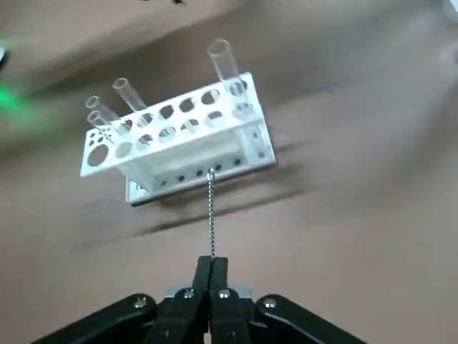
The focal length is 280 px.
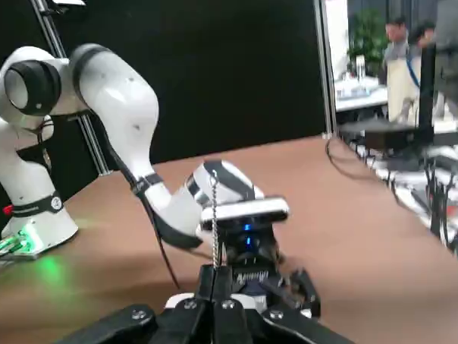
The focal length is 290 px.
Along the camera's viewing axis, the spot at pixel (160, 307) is 55.8 centimeters out.
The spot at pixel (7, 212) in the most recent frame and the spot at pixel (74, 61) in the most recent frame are 57.5 centimeters apart.
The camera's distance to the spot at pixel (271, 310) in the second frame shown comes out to 10.5 centimeters.
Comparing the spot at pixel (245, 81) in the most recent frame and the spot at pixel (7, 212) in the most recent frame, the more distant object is the spot at pixel (245, 81) in the most recent frame.
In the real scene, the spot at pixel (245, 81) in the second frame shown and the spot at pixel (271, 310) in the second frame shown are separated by 133.6 centimeters, point to point.
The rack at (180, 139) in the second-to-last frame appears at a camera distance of 30.1 centimeters.
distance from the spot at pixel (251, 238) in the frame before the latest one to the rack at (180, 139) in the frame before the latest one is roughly 14.0 centimeters
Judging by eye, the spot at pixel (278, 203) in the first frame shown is 33.5 centimeters from the camera.
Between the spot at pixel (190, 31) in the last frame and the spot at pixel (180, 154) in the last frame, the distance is 57.9 centimeters.
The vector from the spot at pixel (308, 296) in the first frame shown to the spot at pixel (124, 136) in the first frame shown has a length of 26.7 centimeters.
